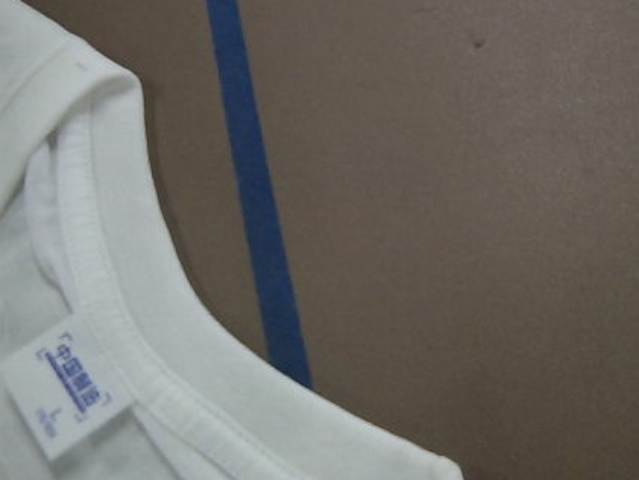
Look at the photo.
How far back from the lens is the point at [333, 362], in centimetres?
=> It's 18.2 cm away.
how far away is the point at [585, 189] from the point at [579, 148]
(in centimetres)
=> approx 1.2 cm
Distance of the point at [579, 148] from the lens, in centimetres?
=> It's roughly 18.7 cm from the lens.
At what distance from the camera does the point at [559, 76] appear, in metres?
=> About 0.195 m.
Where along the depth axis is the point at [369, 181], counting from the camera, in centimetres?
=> Estimated at 19.7 cm.
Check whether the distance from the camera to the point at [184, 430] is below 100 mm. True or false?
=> false
